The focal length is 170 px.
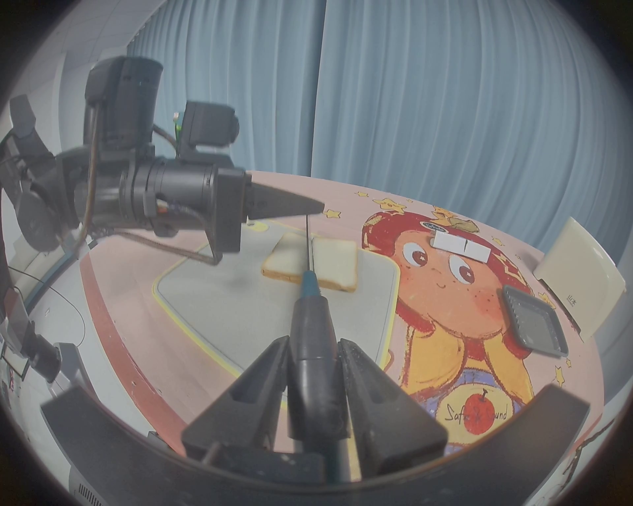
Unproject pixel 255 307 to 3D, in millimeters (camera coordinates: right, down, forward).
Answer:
(-58, 52, 154)

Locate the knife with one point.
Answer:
(309, 316)

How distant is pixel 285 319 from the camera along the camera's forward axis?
0.485ft

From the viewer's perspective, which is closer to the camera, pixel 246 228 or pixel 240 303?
pixel 240 303

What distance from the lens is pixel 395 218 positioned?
0.33m

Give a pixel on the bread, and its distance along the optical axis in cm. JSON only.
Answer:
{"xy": [335, 263], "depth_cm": 19.6}

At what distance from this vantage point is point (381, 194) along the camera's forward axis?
441 mm

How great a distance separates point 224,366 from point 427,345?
178 millimetres

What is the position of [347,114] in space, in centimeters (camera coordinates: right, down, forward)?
(16.6, -72.5, 73.7)

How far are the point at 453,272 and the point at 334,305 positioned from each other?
0.19m

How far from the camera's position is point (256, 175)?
52.4cm

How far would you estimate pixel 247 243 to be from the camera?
0.23 meters

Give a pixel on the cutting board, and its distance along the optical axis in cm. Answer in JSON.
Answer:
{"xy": [218, 296], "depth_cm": 16.0}

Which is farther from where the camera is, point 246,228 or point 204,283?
point 246,228

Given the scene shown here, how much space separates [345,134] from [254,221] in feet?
2.72

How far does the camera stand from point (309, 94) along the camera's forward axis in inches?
28.20

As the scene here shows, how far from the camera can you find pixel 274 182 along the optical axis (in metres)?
0.47

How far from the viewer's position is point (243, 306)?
0.15 meters

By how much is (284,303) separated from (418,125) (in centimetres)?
99.0

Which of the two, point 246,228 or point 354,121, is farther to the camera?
point 354,121
